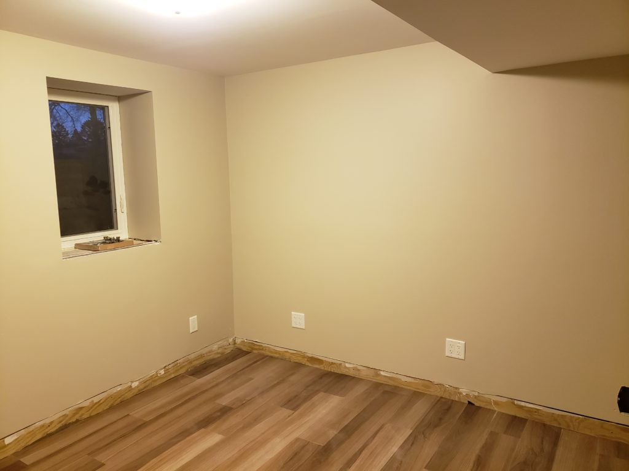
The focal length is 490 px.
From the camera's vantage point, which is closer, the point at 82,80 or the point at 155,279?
the point at 82,80

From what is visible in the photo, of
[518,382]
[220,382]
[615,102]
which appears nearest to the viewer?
[615,102]

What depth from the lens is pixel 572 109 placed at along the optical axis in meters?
2.37

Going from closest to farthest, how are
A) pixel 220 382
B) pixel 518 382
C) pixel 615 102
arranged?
pixel 615 102
pixel 518 382
pixel 220 382

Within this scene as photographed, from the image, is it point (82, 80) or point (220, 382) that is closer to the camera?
point (82, 80)

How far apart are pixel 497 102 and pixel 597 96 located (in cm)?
45

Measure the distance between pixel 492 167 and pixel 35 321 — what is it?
252cm

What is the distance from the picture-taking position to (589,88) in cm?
232

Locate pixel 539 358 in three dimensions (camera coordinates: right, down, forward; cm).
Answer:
(119, 65, 260)

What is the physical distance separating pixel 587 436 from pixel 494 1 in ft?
7.21

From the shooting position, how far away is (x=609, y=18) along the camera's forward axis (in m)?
1.57

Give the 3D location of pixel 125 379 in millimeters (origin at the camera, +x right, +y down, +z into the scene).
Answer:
(-1157, 883, 3000)

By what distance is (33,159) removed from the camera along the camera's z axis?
2.47 m

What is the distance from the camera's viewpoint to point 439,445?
2.43m

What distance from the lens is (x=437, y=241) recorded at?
2818mm

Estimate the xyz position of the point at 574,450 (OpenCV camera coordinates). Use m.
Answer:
(1.26, 1.04, 2.36)

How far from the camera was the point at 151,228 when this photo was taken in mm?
3193

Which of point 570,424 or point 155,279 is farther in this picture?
point 155,279

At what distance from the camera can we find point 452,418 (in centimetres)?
268

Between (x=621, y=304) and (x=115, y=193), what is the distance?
299cm

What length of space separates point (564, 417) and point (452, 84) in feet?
6.12

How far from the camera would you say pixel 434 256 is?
9.31 feet

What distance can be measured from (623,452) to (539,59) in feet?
6.22
